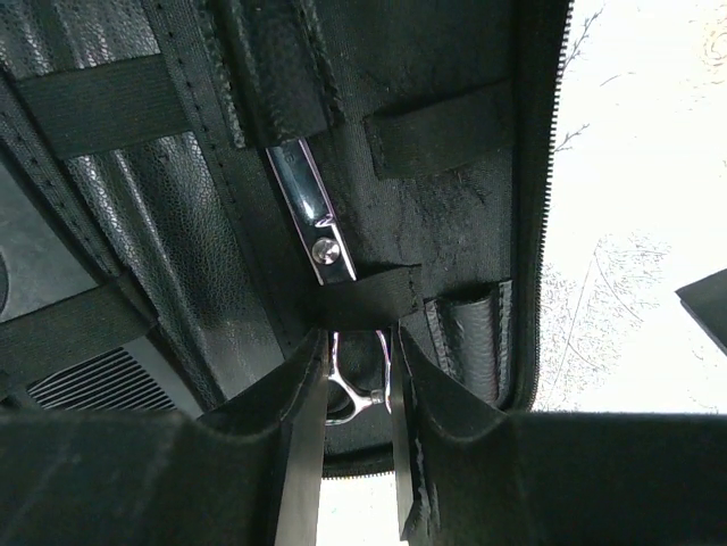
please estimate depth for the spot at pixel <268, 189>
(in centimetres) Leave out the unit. 11.6
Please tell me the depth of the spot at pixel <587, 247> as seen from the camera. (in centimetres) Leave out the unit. 16.8
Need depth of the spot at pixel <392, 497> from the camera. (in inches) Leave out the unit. 8.8
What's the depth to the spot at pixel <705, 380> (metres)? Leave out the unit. 0.234
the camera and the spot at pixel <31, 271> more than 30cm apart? nope
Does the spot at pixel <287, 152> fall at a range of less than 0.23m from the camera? yep
